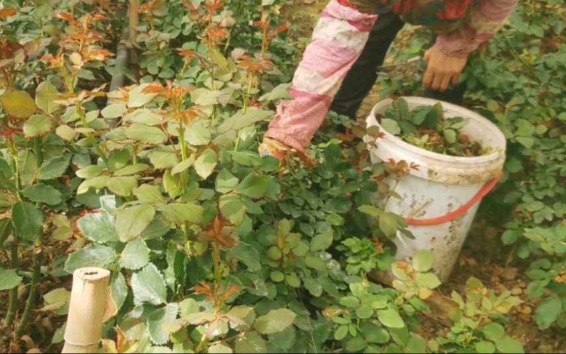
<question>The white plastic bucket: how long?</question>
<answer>0.38 m</answer>
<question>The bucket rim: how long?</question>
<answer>0.31 m</answer>
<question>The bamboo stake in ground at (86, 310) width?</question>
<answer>0.05 m</answer>
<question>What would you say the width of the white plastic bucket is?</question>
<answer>0.27 m</answer>
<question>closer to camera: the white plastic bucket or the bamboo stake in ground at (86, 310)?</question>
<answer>The bamboo stake in ground</answer>
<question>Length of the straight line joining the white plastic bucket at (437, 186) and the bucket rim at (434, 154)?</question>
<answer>0.08 m</answer>
